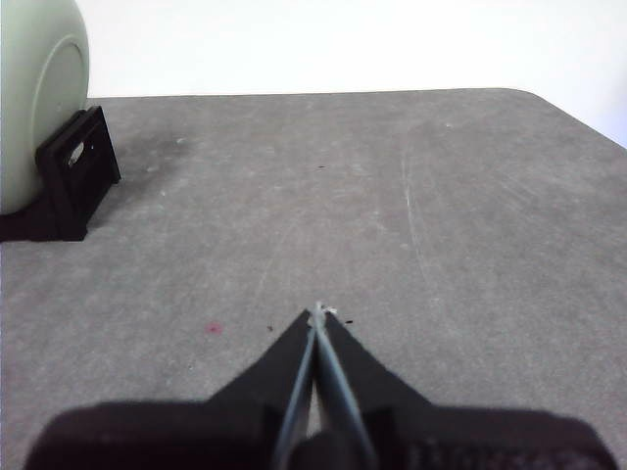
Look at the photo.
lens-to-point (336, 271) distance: 0.340 m
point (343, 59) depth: 0.717 m
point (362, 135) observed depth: 0.578 m
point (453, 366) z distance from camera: 0.265 m
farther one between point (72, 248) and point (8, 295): point (72, 248)
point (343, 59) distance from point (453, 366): 0.581 m
